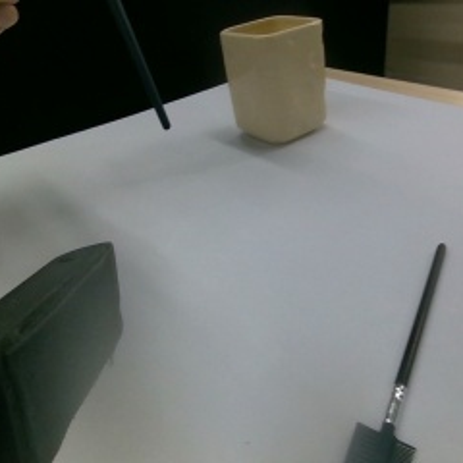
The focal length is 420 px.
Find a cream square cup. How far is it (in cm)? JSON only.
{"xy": [271, 45], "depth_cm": 37.9}
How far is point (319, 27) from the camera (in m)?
0.395
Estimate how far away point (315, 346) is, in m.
0.224
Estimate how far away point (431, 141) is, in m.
0.403
